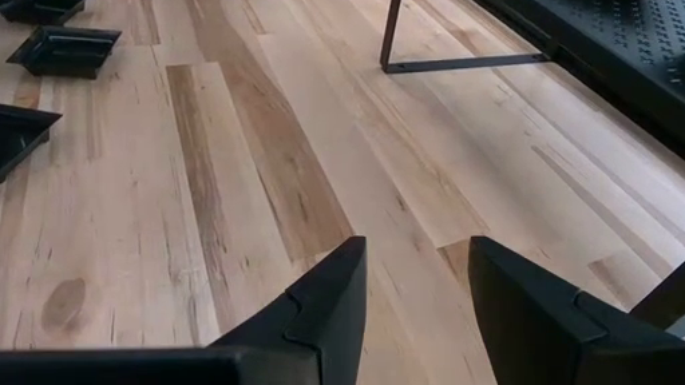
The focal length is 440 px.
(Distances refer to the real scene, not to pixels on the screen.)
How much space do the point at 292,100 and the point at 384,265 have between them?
17.7cm

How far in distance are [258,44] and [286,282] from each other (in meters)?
0.28

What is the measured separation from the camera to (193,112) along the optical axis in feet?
1.13

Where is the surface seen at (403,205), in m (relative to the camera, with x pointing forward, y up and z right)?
(0.293, -0.009, 0.042)

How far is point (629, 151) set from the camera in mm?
363

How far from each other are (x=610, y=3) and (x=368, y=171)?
0.601 feet

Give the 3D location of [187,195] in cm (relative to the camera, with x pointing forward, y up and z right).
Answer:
(28.3, -0.2, -9.6)

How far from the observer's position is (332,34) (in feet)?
1.53

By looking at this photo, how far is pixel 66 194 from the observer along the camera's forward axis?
0.904 ft

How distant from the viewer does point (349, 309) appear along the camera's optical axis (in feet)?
0.26

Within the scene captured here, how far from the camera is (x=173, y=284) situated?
23.7 cm

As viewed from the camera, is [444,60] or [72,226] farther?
[444,60]

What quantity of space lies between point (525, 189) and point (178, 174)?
0.805ft

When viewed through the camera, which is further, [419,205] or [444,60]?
[444,60]

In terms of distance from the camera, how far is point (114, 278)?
0.24m

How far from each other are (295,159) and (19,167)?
168 mm

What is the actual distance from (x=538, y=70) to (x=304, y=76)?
260 mm

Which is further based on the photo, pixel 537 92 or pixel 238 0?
pixel 238 0

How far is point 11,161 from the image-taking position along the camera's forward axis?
280 mm

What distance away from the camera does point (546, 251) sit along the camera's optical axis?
10.75 inches

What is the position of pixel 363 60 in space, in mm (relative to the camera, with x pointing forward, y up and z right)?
(431, 132, 22)

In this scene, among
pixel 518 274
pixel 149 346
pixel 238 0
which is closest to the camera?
pixel 518 274

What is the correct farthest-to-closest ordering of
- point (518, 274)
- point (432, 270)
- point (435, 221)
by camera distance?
point (435, 221) > point (432, 270) > point (518, 274)
